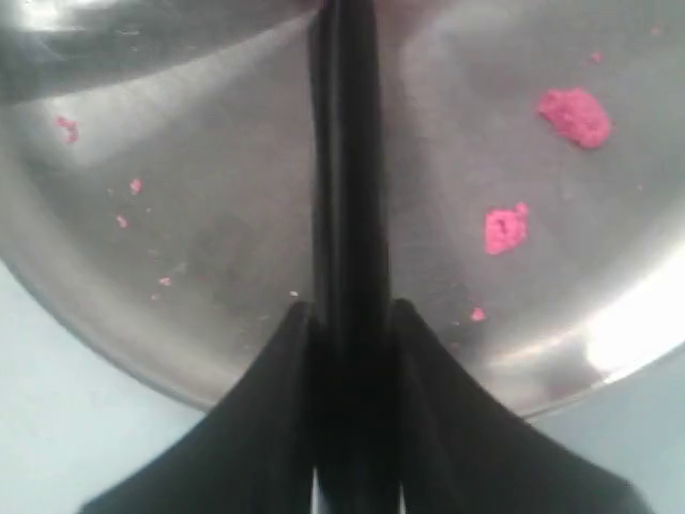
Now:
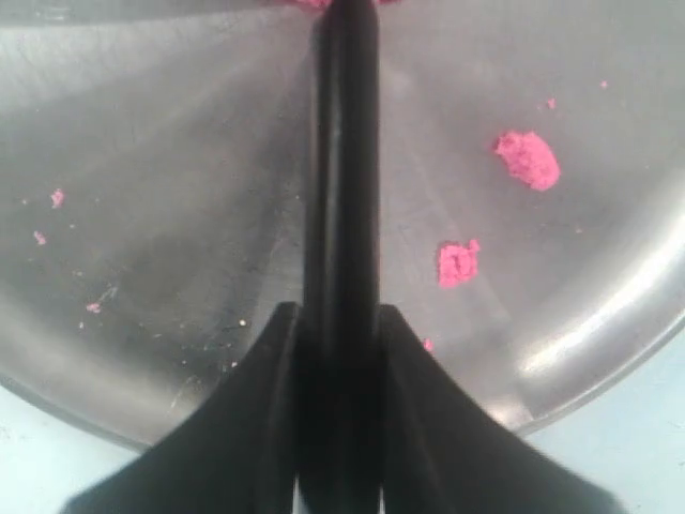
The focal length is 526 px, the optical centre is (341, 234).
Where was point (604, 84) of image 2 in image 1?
[654, 30]
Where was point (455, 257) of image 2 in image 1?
[501, 222]
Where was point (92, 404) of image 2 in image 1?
[165, 367]
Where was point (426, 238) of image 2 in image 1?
[471, 203]
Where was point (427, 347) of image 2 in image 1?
[475, 316]
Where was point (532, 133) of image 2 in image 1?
[577, 88]
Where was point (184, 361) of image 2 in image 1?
[246, 330]
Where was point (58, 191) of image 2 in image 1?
[136, 180]
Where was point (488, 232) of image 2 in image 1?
[537, 194]
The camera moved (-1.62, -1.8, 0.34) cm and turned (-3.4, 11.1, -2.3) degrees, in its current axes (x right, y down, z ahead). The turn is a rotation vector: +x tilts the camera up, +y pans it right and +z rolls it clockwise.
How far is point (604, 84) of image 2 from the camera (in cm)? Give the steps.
In image 1: (654, 30)
Lens distortion: small
With the camera's turn undone = (654, 30) rotated by (3.4, -11.1, 2.3) degrees = (542, 24)
Disparity in x = 542 - 604 = -62 px
Pixels from centre = 542 - 341 = 201 px
Depth = (focal length × move right - pixels from centre × move ahead) / disparity = (526 × (-1.62) - 201 × 0.34) / (-62) = (-852.12 - 68.34) / (-62) = -920.46 / (-62) = 14.8 cm
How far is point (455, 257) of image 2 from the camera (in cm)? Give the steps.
In image 1: (501, 222)
Lens distortion: small
With the camera's turn undone = (501, 222) rotated by (3.4, -11.1, 2.3) degrees = (396, 196)
Disparity in y = 196 - 257 = -61 px
Pixels from centre = 196 - 234 = -38 px
Depth = (focal length × move down - pixels from centre × move ahead) / disparity = (526 × (-1.8) - (-38) × 0.34) / (-61) = (-946.8 - (-12.92)) / (-61) = -933.88 / (-61) = 15.3 cm
